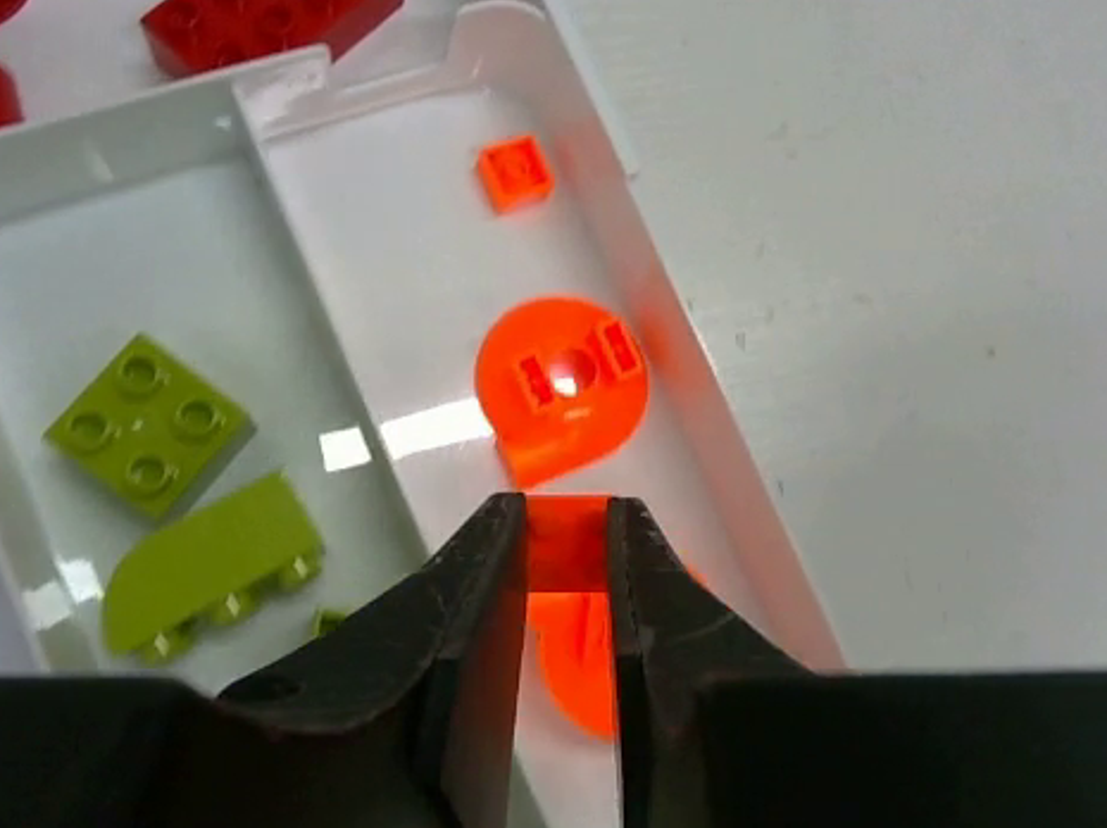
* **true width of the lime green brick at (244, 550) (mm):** 25
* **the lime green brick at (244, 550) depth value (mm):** 198
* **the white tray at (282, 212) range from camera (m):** 0.223
